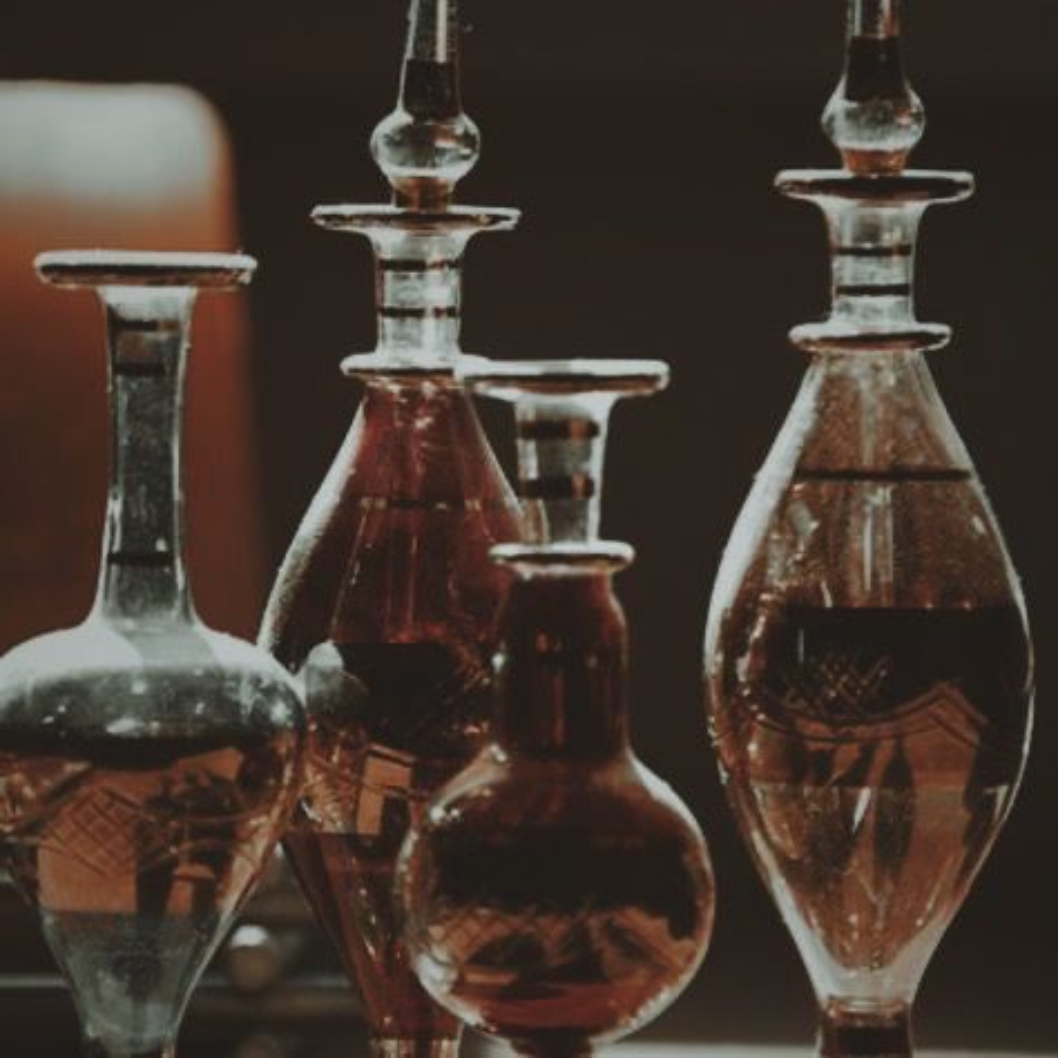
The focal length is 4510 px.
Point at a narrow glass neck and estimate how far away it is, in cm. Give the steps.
Pixel: (146, 454)
Edge pixels: (143, 617), (148, 289)
Span in the image = √((148 - 143)² + (617 - 289)²) = 328 px
Physical span ≈ 4.2 cm
Distance = focal length × physical span / span in the image = 4510 × 4.2 / 328 = 57.8 cm
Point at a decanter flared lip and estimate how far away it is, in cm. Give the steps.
Pixel: (143, 268)
Edge pixels: (34, 266), (255, 268)
Span in the image = √((255 - 34)² + (268 - 266)²) = 221 px
Physical span ≈ 2.8 cm
Distance = focal length × physical span / span in the image = 4510 × 2.8 / 221 = 57.1 cm
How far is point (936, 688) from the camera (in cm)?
57.5
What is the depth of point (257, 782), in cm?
56.2
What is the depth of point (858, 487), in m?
0.586
